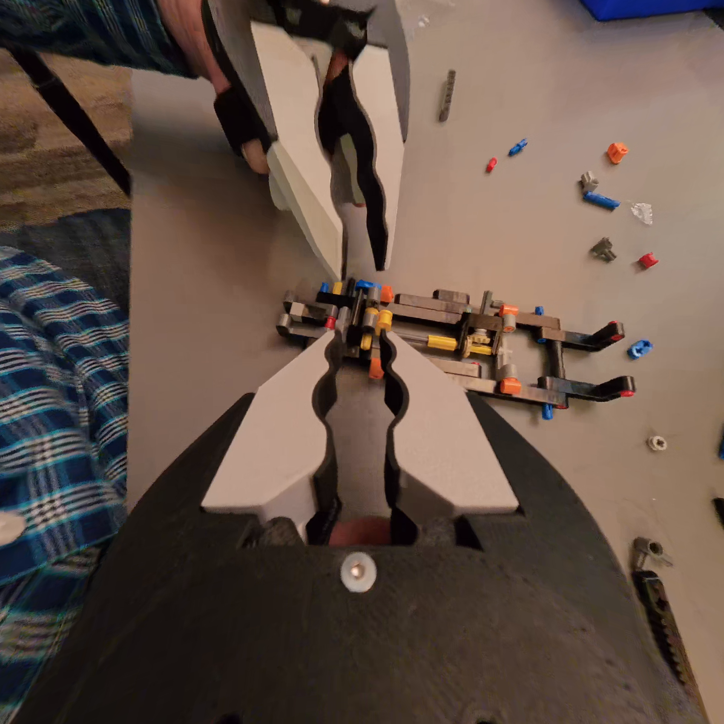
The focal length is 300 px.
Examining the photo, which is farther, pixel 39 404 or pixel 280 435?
pixel 39 404

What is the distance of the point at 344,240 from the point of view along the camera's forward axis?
15.3cm

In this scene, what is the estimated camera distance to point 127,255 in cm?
23.0

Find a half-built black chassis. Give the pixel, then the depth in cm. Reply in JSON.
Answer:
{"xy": [450, 341], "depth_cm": 17.8}

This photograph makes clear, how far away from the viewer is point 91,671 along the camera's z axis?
0.042 metres

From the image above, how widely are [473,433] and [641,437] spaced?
0.160m

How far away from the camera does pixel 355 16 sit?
0.138 m

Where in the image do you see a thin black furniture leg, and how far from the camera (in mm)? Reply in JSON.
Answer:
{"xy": [74, 117], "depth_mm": 444}

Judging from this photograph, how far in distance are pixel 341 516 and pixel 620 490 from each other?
0.149 metres

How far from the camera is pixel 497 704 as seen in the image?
0.038m

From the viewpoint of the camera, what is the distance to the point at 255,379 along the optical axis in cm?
17.8

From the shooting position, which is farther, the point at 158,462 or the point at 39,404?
the point at 158,462

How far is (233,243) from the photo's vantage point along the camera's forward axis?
20.9cm

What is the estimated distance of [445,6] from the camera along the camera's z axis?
0.310m

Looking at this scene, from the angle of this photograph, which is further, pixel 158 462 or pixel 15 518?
pixel 158 462

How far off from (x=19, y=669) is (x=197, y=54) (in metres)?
0.281

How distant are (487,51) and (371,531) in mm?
419

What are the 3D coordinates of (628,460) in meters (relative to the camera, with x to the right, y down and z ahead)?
(0.147, 0.054, 0.168)

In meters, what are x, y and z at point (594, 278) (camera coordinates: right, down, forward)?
(0.159, -0.057, 0.207)
